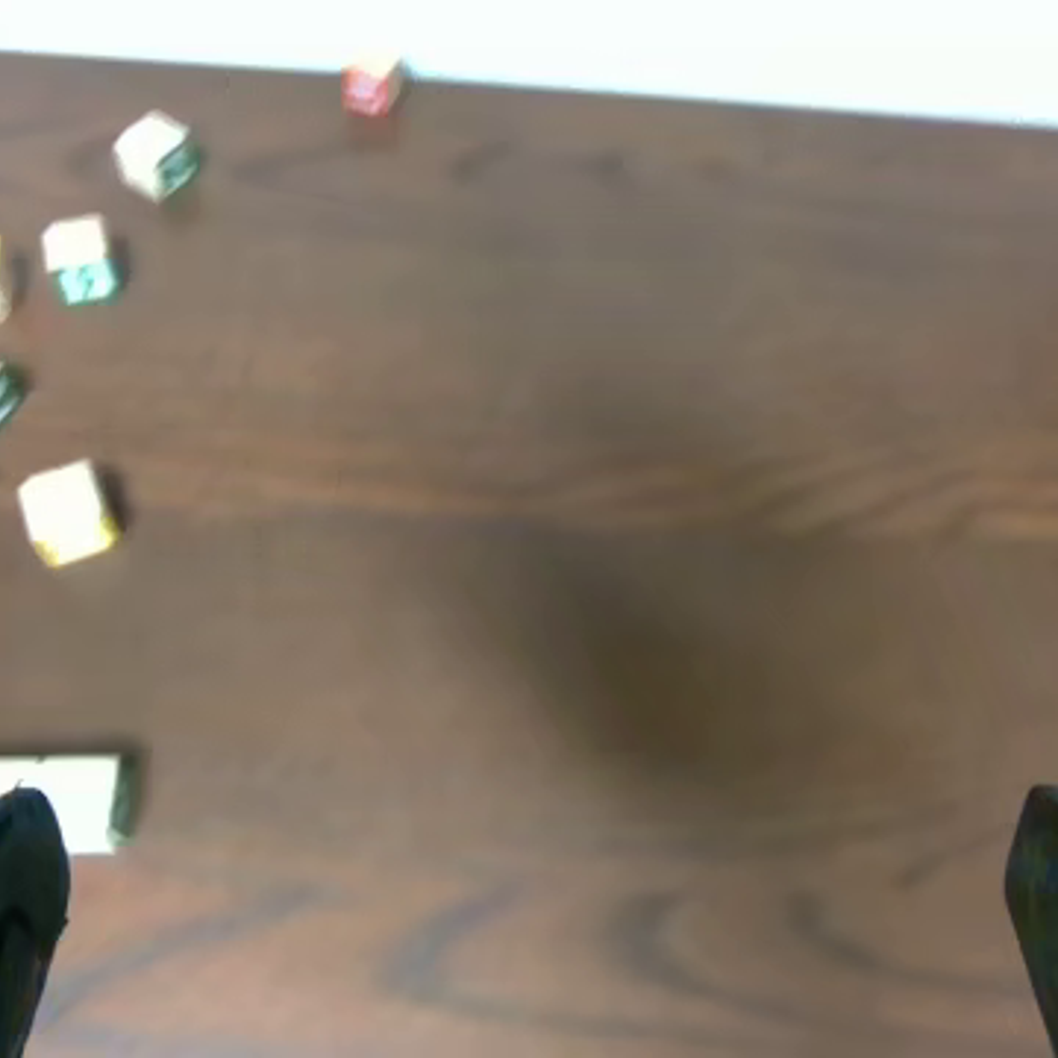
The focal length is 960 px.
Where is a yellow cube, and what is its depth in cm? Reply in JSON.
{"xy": [63, 495], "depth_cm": 44.3}
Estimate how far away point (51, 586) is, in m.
0.453
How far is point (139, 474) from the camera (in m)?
0.486
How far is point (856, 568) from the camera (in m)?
0.498
